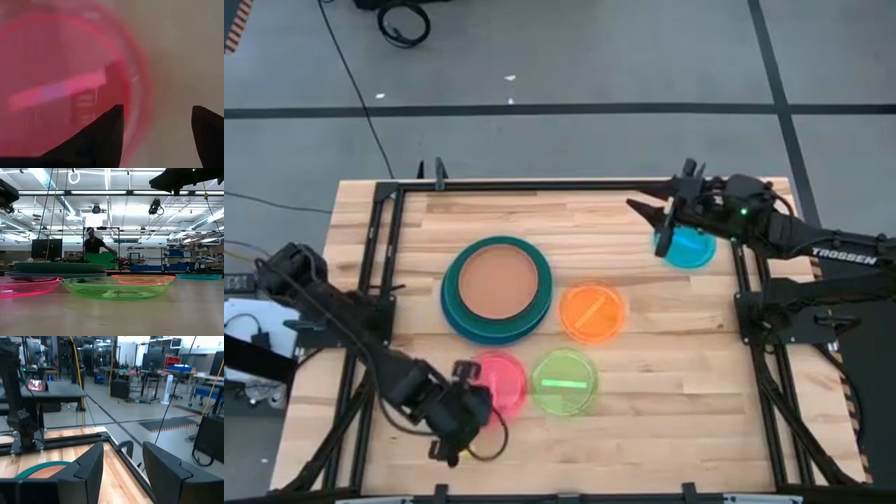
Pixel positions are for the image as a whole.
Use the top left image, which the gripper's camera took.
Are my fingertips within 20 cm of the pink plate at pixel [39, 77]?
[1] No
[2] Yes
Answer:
[2]
